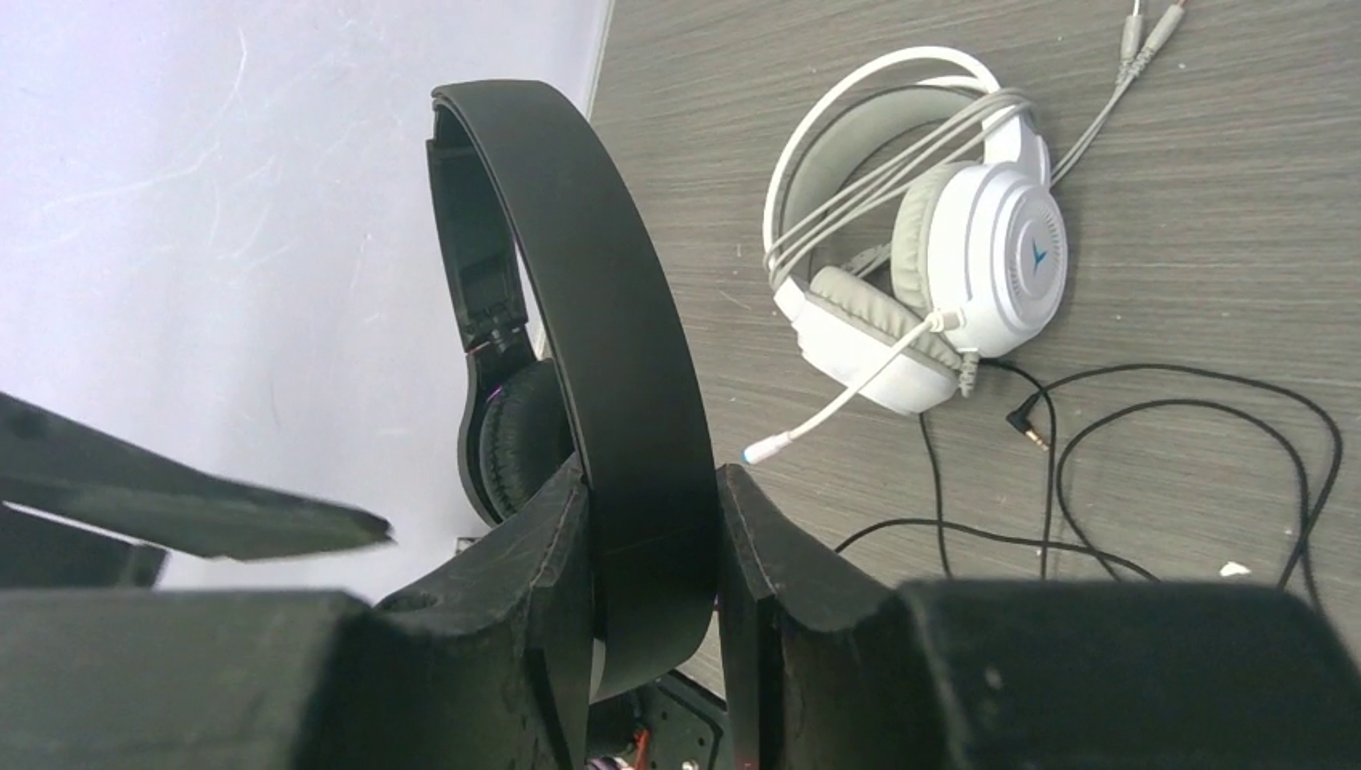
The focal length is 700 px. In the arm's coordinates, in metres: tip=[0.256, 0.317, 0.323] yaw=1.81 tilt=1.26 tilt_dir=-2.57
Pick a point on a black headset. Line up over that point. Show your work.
Black headset: at (597, 408)
Spot straight below the gripper: (1087, 530)
Gap right in the picture ≈ 0.020 m, after correcting for the viewing angle (in raw pixels, the point is left of the landing spot)
Gap up in the picture ≈ 0.006 m
Picture right, in the arm's axes = (cos(yaw), sin(yaw)) = (cos(1.81), sin(1.81)) = (-0.237, 0.972)
Picture up, in the arm's axes = (-sin(yaw), cos(yaw)) = (-0.972, -0.237)
Move = gap right × picture right + gap up × picture up = 0.020 × (-0.237, 0.972) + 0.006 × (-0.972, -0.237) = (-0.011, 0.018) m
Goal = tip + move = (0.256, 0.317) + (-0.011, 0.018) = (0.245, 0.335) m
Distance to move = √((-0.011)² + 0.018²) = 0.021 m
Lined up already (within 0.02 m)? 0.021 ≥ 0.02, so no
